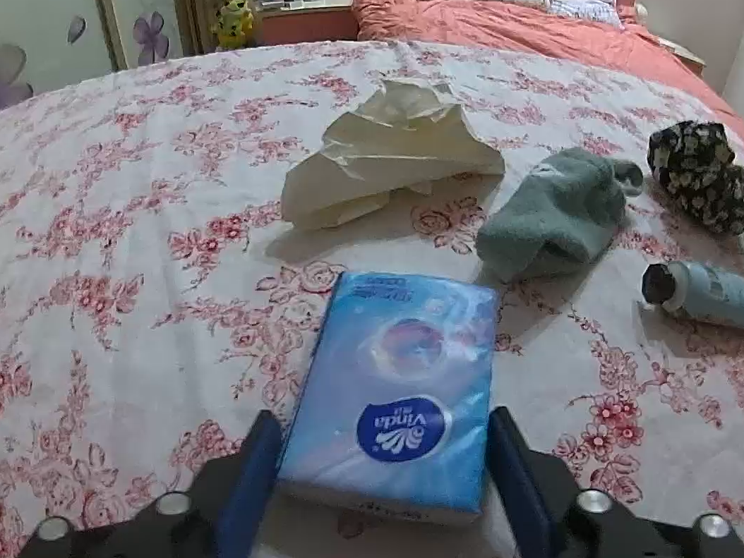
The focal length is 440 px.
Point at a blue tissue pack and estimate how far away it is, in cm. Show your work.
Pixel: (388, 377)
Endpoints: (305, 379), (489, 409)
Size in pixels = √((489 − 305)² + (409 − 379)²) = 186 px
Physical size ≈ 4.8 cm
Distance from the camera = focal length × physical size / size in pixels = 440 × 4.8 / 186 = 11.4 cm
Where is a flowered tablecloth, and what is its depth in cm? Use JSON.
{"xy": [35, 349], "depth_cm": 13.8}
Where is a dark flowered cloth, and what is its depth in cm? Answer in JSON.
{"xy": [709, 176], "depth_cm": 17.7}
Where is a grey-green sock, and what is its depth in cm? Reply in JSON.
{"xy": [558, 215], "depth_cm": 15.7}
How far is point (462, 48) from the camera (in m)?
0.350
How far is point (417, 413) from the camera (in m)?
0.105
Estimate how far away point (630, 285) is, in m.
0.168
